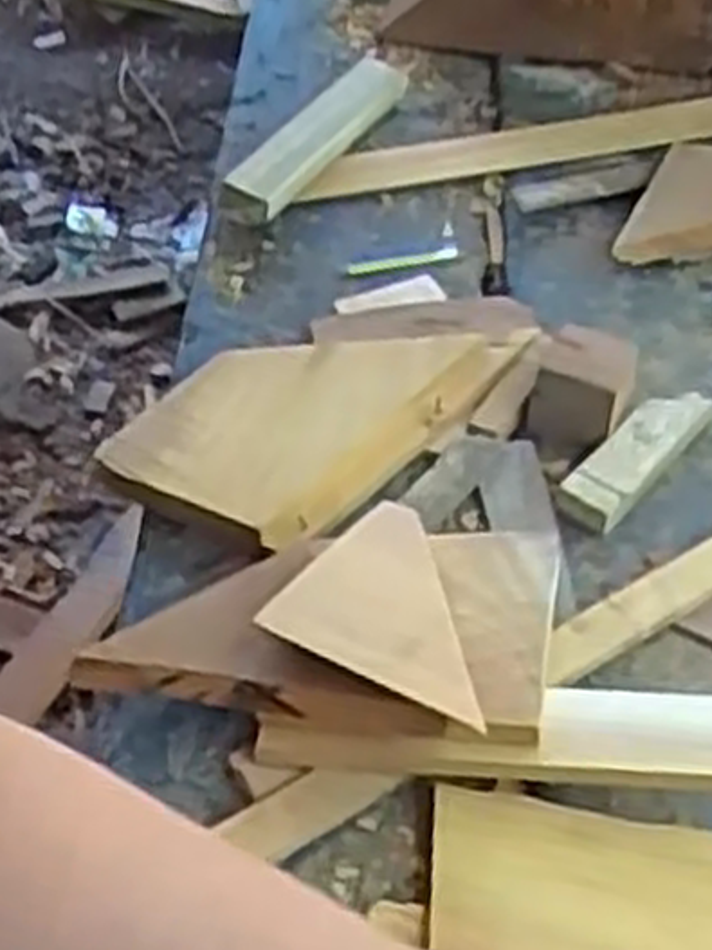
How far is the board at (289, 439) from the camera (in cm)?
90.9
